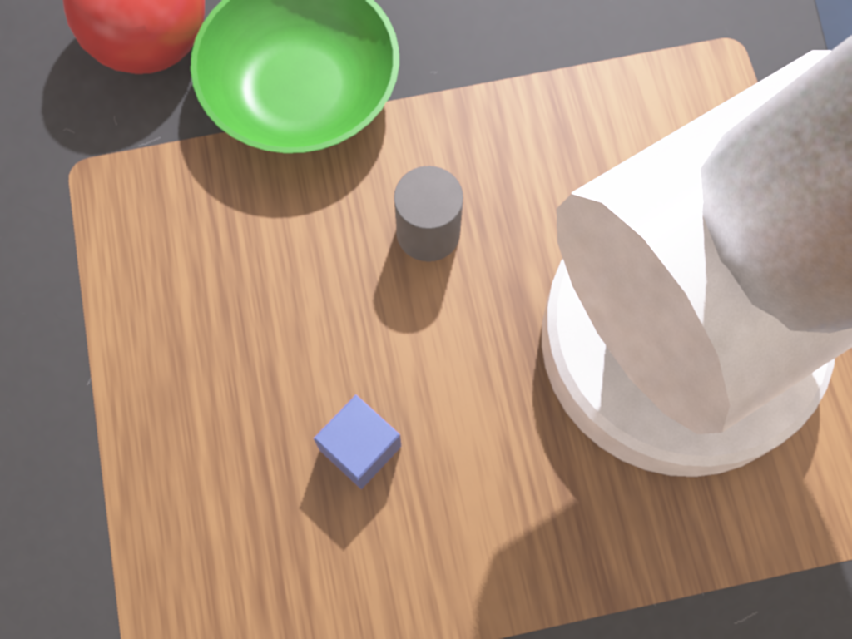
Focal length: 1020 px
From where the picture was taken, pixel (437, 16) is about 581 millimeters away.
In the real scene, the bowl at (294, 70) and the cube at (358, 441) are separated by 218 millimeters, point to point.
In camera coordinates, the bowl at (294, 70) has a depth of 565 millimeters.
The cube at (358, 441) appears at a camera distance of 474 millimeters.
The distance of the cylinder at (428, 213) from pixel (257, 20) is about 163 millimeters.
